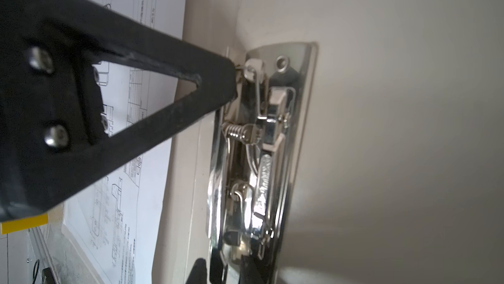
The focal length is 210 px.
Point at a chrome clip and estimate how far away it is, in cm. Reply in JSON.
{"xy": [259, 122], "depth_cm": 9.1}
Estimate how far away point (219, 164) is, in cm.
10.3
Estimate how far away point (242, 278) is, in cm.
7.7
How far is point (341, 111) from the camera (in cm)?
7.1
